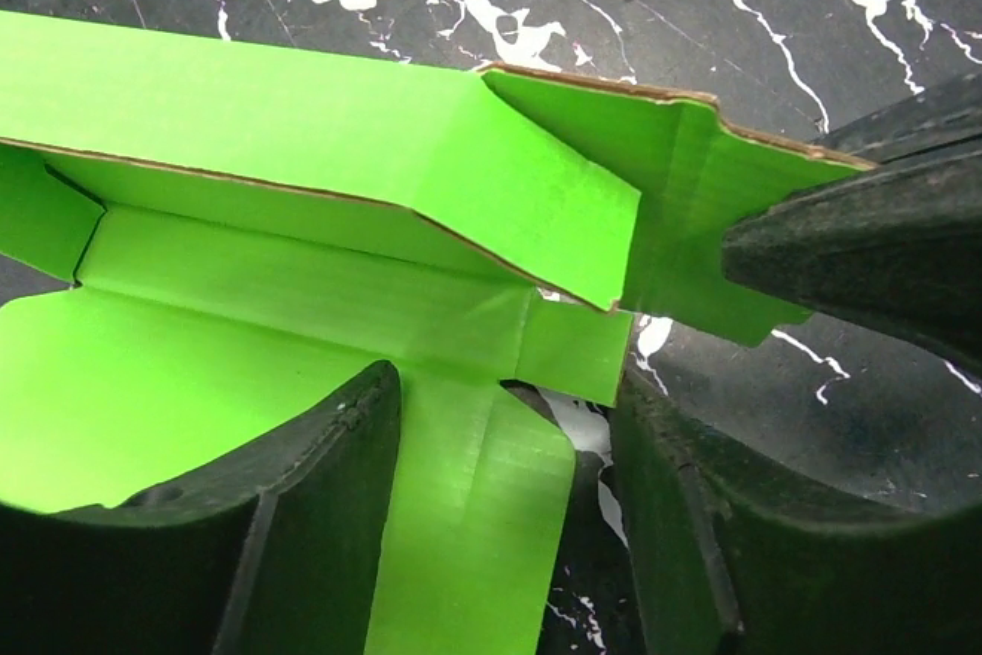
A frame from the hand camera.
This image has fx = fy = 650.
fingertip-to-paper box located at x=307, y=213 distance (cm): 5.9
